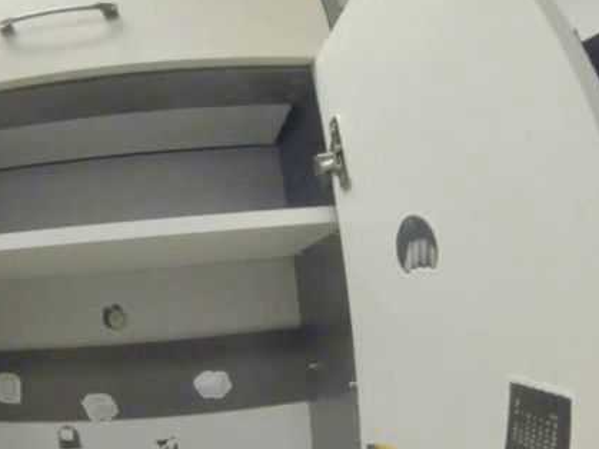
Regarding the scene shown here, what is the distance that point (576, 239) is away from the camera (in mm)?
147

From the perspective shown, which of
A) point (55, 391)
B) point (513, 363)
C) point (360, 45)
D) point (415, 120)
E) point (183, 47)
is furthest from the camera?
point (55, 391)

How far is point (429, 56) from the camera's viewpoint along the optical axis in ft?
0.739

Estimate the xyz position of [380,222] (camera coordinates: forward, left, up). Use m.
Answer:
(0.305, -0.055, 0.002)

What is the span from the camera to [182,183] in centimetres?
60.0

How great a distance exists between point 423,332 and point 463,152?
121 mm

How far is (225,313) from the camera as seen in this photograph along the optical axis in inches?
22.66

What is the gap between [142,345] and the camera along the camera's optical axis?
0.539 metres

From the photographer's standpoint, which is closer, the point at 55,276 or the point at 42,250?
the point at 42,250

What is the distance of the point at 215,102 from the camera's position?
45.2cm

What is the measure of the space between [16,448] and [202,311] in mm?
345

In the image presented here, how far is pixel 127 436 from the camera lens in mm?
508

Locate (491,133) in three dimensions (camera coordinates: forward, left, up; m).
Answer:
(0.190, -0.086, 0.047)

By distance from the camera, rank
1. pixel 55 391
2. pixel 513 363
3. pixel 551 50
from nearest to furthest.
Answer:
pixel 551 50, pixel 513 363, pixel 55 391

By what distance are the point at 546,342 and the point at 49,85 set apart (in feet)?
1.371

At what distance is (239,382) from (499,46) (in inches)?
20.91

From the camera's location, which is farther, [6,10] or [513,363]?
[6,10]

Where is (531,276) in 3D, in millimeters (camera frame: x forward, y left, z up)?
(172, -96, -22)

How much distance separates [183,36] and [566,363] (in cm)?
39.0

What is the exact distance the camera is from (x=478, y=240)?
206 mm

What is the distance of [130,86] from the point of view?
0.382 meters

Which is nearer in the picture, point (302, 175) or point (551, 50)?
point (551, 50)

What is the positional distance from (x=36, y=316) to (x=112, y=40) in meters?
0.398
